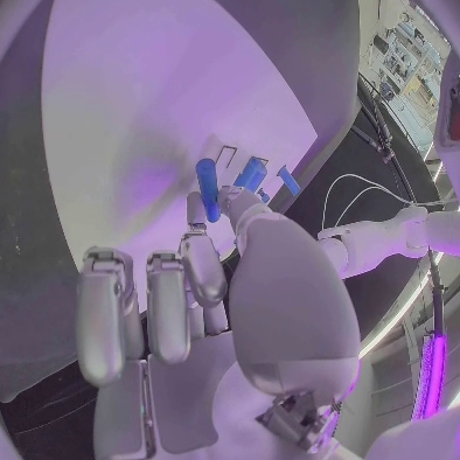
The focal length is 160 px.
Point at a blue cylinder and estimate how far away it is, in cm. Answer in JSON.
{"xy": [255, 171], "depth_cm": 14.9}
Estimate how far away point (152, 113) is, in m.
0.072
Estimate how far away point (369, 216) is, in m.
0.525
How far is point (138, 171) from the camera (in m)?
0.091
